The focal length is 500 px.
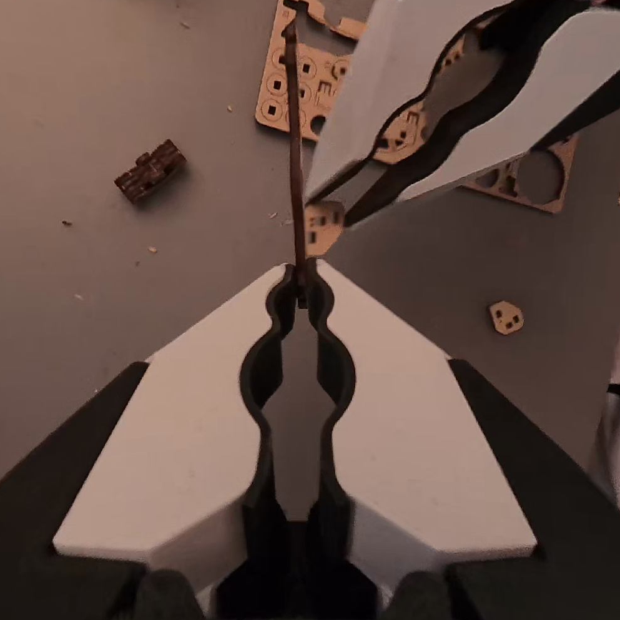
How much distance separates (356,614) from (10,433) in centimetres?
18.8

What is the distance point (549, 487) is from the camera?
72 millimetres

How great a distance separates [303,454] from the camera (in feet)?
0.855

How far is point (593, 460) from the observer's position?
39.0 cm

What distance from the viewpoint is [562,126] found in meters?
0.162

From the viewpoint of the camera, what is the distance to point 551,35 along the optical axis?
14.6 centimetres

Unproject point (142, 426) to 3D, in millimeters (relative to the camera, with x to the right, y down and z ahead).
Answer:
(-27, 19, 82)

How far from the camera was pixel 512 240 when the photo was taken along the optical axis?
0.937ft

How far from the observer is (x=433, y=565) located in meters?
0.063

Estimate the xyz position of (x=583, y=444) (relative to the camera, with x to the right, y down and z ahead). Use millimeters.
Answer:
(166, 83, 307)

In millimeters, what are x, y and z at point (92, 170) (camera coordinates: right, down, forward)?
(-98, -63, 227)

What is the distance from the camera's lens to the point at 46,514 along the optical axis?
0.224ft

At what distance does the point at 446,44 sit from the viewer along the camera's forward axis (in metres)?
0.143
